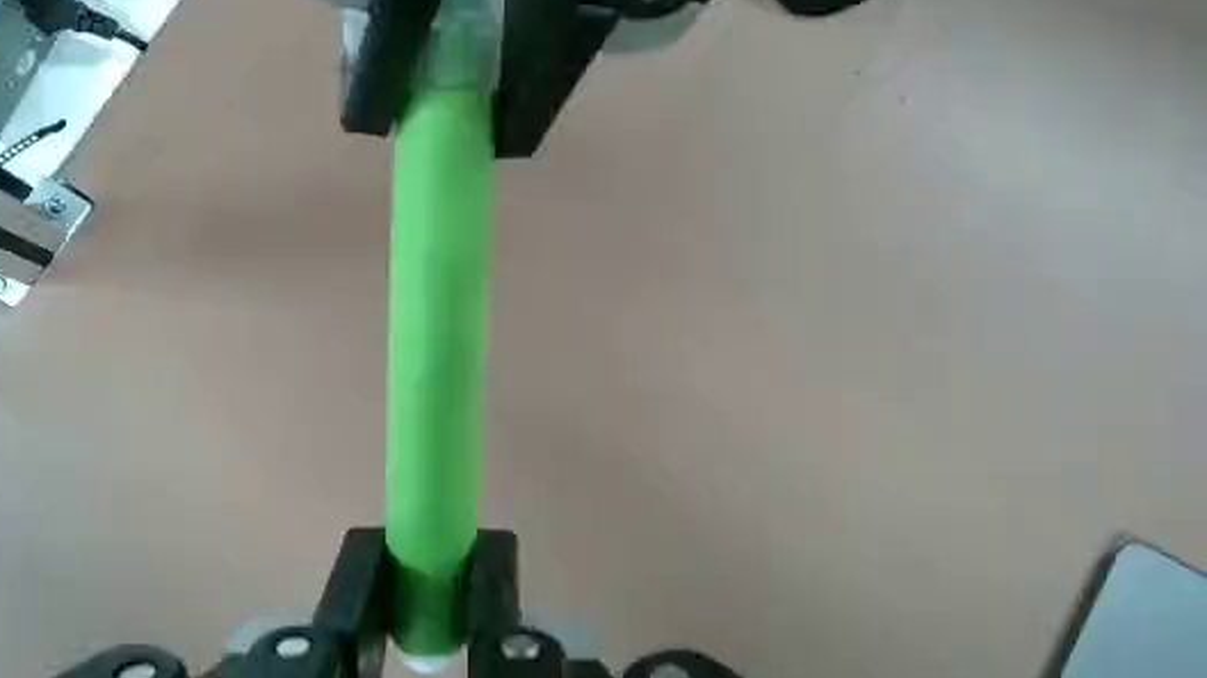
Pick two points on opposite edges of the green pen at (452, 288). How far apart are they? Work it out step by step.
Physical size ≈ 1.4 cm
Opposite edges: (389, 285), (487, 290)
Apparent size = √((487 - 389)² + (290 - 285)²) = 98 px
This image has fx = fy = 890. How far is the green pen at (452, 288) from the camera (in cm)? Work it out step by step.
Distance = focal length × physical size / apparent size = 890 × 1.4 / 98 = 12.7 cm
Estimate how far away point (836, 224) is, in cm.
48.0
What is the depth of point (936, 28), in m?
0.50
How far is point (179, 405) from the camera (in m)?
0.50
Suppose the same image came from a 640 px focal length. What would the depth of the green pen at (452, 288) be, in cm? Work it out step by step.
Distance = focal length × physical size / apparent size = 640 × 1.4 / 98 = 9.1 cm
